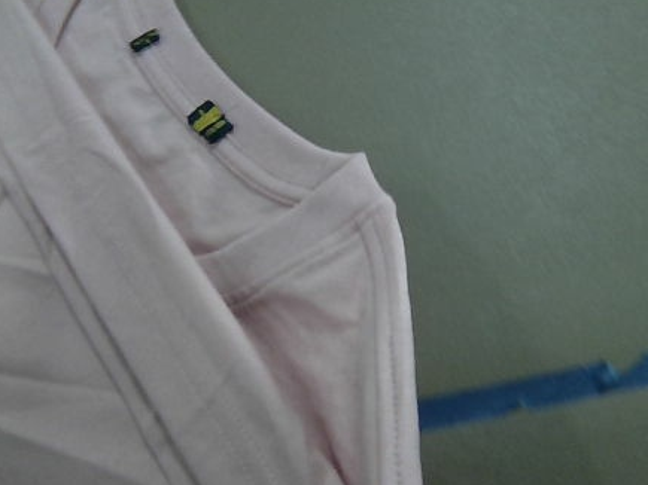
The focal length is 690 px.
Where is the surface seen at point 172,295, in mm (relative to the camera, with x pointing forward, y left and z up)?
(235, 52, -18)

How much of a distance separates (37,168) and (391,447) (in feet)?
0.592

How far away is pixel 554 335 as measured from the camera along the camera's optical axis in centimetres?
21.8

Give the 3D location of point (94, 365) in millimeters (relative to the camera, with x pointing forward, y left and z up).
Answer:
(241, 80, -43)

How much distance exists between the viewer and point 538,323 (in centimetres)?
22.0

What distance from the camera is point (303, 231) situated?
23.7 centimetres

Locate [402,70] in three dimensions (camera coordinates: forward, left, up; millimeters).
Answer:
(265, -30, 66)

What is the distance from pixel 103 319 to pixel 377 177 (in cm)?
10.9

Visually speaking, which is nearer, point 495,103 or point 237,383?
point 237,383

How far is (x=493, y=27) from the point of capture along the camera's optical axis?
26.5 centimetres

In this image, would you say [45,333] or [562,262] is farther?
[45,333]

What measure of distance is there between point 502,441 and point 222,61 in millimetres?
179

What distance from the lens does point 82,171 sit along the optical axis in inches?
10.32

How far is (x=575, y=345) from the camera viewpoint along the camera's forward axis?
0.215m

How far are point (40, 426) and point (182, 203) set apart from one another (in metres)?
0.092

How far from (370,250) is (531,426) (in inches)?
2.90

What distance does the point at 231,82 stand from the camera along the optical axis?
27.2 centimetres

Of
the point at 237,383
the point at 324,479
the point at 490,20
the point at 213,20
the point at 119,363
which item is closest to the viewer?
the point at 324,479

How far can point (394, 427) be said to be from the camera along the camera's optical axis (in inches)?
6.68

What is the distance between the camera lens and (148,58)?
0.932 ft

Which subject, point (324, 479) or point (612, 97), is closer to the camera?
point (324, 479)

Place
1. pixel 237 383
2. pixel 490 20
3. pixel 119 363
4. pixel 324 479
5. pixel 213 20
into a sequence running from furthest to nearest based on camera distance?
pixel 213 20 → pixel 490 20 → pixel 119 363 → pixel 237 383 → pixel 324 479

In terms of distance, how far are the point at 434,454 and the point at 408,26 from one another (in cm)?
16.2
